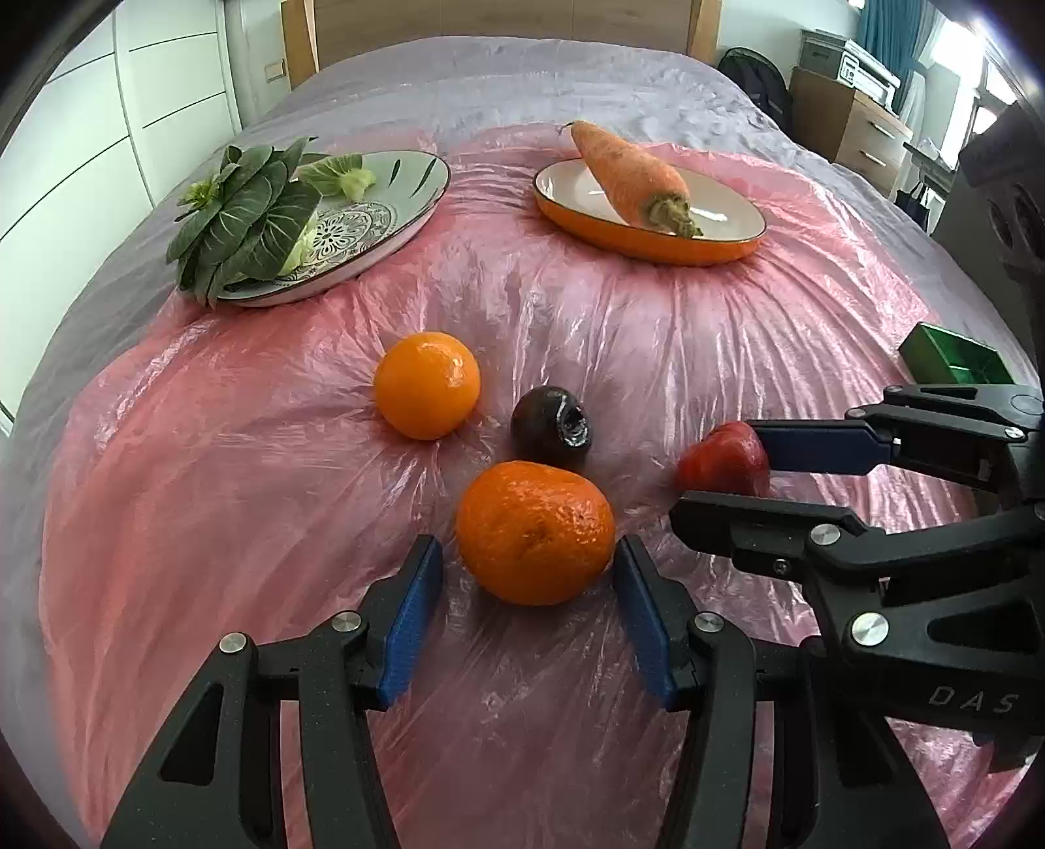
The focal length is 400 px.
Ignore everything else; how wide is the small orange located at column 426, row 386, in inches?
1.5

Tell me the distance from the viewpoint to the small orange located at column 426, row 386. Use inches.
5.0

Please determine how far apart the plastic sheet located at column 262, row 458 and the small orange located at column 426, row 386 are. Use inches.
2.6

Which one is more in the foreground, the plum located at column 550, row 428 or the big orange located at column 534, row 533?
big orange

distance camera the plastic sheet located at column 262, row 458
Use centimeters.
12.0

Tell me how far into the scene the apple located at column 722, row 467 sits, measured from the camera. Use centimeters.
11.1

